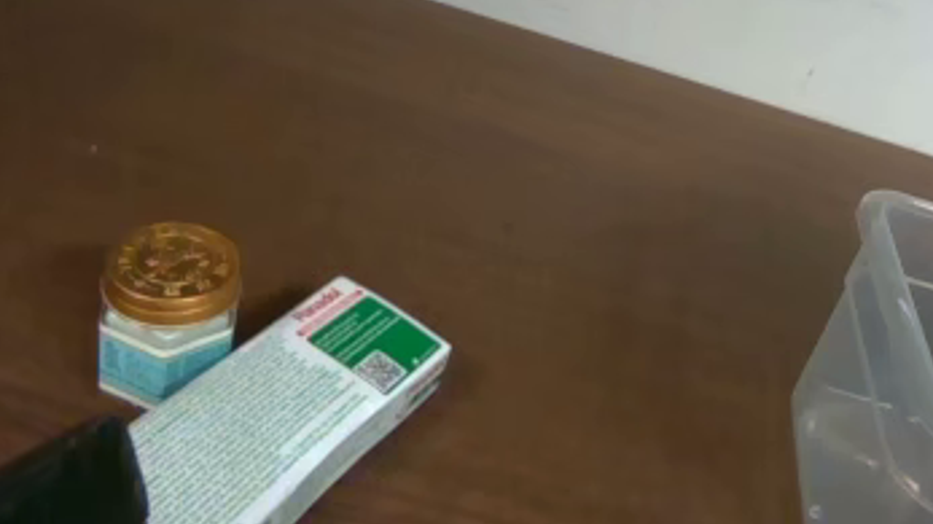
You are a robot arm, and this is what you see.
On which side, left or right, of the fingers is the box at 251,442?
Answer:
left
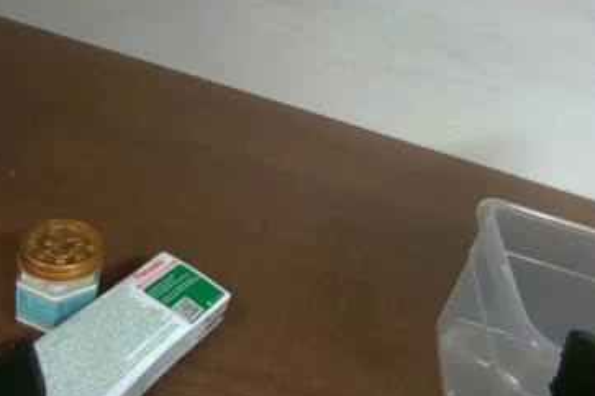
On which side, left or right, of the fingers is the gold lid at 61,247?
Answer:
left
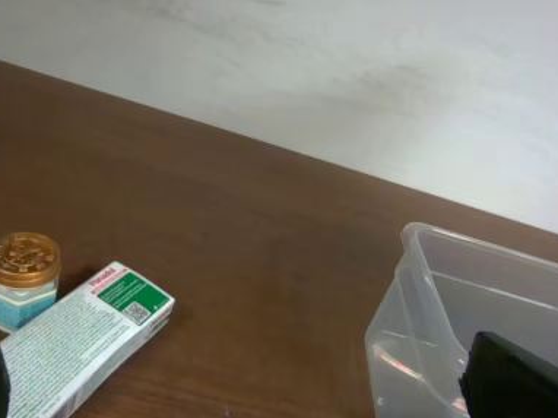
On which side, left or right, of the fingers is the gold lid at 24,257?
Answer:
left
